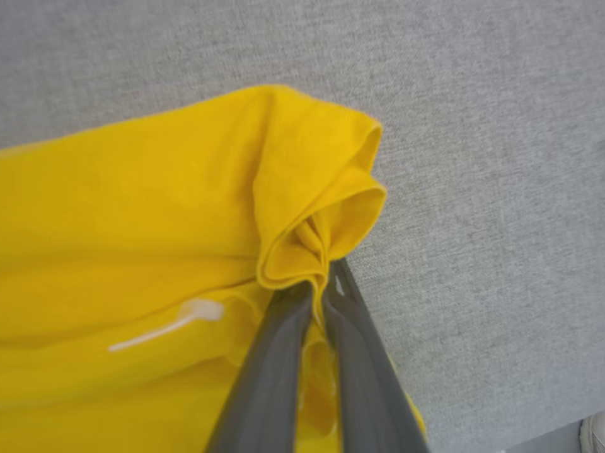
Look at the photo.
Prompt: Depth reading at the spot at pixel (x=428, y=282)? (in meters) A rough figure will do. Leave out the unit.
Response: 0.12

Prompt: Depth reading at the spot at pixel (x=101, y=155)? (in meters) A rough figure will do. Leave out the unit.
Response: 0.10

Prompt: Depth reading at the spot at pixel (x=31, y=267)? (in meters) A rough figure will do. Leave out the unit.
Response: 0.10

Prompt: Depth reading at the spot at pixel (x=578, y=185)? (in meters) A rough figure will do. Leave out the unit.
Response: 0.12

Prompt: Depth reading at the spot at pixel (x=566, y=385)? (in meters) A rough figure will do. Leave out the unit.
Response: 0.13

Prompt: Depth reading at the spot at pixel (x=603, y=141)? (in meters) A rough figure will do. Leave out the unit.
Response: 0.12

